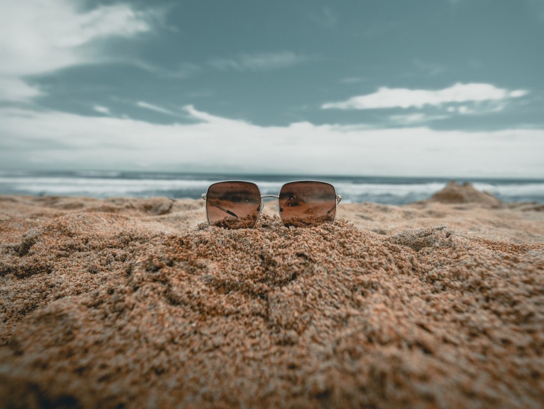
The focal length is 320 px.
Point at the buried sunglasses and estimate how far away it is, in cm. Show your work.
Position in the image: (289, 204)
Edge pixels: (206, 204), (339, 202)
Size in pixels = sqrt((339 - 206)^2 + (204 - 202)^2) = 133 px
True size: about 14.4 cm
Distance = focal length * true size / size in pixels = 320 * 14.4 / 133 = 34.6 cm
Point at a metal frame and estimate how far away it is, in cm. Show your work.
Position in the image: (272, 197)
Edge pixels: (203, 198), (341, 197)
Size in pixels = sqrt((341 - 203)^2 + (198 - 197)^2) = 138 px
True size: about 15.2 cm
Distance = focal length * true size / size in pixels = 320 * 15.2 / 138 = 35.2 cm
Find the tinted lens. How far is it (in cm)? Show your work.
Position in the image: (233, 204)
Edge pixels: (206, 205), (260, 204)
Size in pixels = sqrt((260 - 206)^2 + (205 - 204)^2) = 54 px
True size: about 5.8 cm
Distance = focal length * true size / size in pixels = 320 * 5.8 / 54 = 34.4 cm
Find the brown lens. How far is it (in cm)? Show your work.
Position in the image: (307, 204)
Edge pixels: (279, 206), (335, 201)
Size in pixels = sqrt((335 - 279)^2 + (206 - 201)^2) = 56 px
True size: about 6.1 cm
Distance = focal length * true size / size in pixels = 320 * 6.1 / 56 = 34.9 cm
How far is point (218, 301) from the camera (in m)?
0.235
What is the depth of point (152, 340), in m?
0.205
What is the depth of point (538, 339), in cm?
17.8
